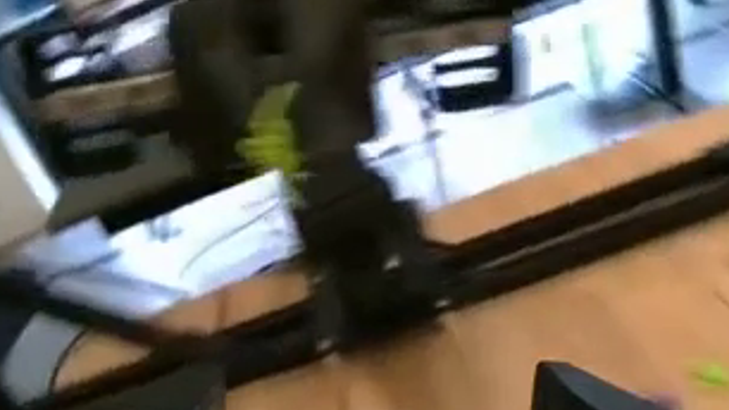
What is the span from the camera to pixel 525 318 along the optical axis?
2.098 feet

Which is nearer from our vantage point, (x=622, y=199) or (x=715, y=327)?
(x=715, y=327)

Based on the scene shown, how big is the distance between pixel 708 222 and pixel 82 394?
0.593 meters

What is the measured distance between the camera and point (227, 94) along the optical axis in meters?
0.264

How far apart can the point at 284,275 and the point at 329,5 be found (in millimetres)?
563

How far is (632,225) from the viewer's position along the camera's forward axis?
68.1 cm

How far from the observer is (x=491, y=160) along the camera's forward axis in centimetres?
270.7

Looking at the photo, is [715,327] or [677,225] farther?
[677,225]

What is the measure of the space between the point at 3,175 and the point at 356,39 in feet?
11.621

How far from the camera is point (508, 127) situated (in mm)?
2883

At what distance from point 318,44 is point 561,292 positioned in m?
0.440

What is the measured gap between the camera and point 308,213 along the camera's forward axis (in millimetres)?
614

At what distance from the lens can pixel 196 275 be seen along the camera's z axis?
8.979 feet

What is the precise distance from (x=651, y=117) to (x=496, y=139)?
52.1 cm

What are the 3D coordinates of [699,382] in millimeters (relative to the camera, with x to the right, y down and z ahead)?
(223, 120, 522)

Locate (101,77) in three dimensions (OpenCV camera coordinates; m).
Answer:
(-0.100, -0.048, 0.291)

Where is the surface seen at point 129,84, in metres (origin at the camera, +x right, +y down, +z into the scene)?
(-0.088, -0.045, 0.288)

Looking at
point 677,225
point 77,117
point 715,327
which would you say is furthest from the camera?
point 677,225

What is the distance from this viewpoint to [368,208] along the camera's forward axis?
62.5cm

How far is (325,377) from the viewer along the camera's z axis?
2.152 ft

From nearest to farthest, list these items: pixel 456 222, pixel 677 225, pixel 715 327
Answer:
pixel 715 327, pixel 677 225, pixel 456 222

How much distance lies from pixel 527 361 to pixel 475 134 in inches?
94.38

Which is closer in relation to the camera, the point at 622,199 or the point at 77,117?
the point at 77,117
